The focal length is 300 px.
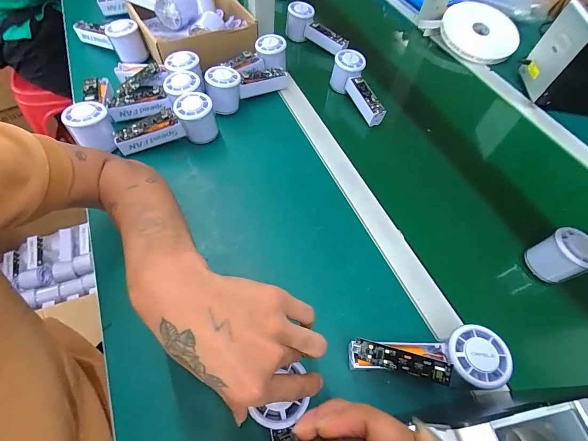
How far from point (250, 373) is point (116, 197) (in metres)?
0.205

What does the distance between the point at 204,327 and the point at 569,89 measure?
0.775 meters

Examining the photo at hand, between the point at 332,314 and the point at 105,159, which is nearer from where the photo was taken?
the point at 105,159

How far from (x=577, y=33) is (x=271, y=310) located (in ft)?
2.442

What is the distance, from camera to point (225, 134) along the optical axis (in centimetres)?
51.3

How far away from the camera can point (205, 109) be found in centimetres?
45.4

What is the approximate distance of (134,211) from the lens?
0.885 feet

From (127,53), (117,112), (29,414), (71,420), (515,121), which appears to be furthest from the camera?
(515,121)

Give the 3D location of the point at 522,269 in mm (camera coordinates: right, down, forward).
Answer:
(339, 73, 450)

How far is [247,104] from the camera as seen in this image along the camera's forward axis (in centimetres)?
55.0

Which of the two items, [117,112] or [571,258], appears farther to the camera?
[117,112]

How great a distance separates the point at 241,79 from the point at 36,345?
0.452 m

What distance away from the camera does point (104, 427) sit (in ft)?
1.173

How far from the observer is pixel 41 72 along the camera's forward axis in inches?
36.77

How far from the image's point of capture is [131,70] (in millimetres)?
537

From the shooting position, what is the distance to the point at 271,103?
0.556 meters

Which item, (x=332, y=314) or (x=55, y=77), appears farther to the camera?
(x=55, y=77)

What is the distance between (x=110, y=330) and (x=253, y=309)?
8.45 inches

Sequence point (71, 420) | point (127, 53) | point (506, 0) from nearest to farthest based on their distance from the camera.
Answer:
1. point (71, 420)
2. point (127, 53)
3. point (506, 0)

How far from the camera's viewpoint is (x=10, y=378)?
10.10 inches

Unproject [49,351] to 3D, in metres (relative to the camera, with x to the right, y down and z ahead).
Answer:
(-0.233, 0.125, 0.288)

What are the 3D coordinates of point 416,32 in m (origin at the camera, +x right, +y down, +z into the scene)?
(0.317, -0.485, 0.783)

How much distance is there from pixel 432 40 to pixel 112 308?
0.889 metres
